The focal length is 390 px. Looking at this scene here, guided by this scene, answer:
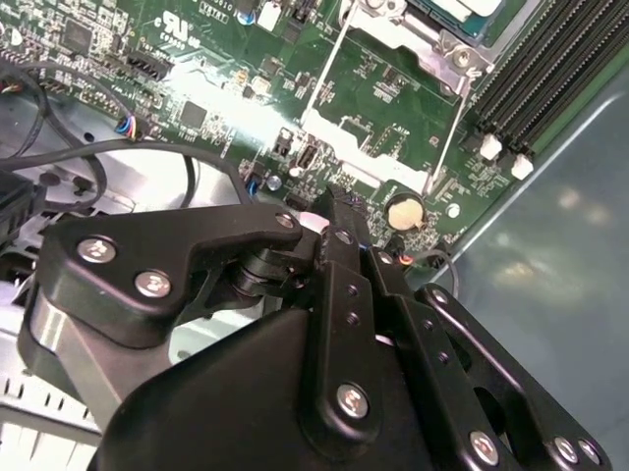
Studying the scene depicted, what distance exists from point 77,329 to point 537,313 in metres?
0.17

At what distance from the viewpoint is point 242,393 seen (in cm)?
6.2

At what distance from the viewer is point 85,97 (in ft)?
0.62

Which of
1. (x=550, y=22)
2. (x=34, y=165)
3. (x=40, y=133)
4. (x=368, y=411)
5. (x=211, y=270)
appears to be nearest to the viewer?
(x=368, y=411)

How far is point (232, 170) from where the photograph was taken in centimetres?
19.3

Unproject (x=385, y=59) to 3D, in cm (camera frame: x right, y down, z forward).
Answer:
(3.3, -7.9, 17.7)

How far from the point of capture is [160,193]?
233 mm

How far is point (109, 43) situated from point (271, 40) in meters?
0.07

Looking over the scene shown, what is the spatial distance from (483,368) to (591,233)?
96mm

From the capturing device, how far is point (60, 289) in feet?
0.21

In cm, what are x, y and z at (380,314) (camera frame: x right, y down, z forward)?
(1.9, 2.2, 10.6)

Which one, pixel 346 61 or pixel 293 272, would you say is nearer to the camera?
pixel 293 272

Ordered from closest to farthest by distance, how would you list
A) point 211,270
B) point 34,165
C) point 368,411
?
point 368,411 → point 211,270 → point 34,165

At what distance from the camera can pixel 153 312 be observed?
64 mm

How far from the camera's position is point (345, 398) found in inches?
2.45

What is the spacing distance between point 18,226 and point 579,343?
0.742 feet

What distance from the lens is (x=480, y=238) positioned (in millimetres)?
218

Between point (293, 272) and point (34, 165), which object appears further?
point (34, 165)

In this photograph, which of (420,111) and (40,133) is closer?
(420,111)

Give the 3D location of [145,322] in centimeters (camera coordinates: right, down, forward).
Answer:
(-2.8, 1.5, 6.4)

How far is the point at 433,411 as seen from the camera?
2.85 inches

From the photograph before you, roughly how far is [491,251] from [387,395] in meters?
0.15

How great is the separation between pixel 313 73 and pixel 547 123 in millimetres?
115
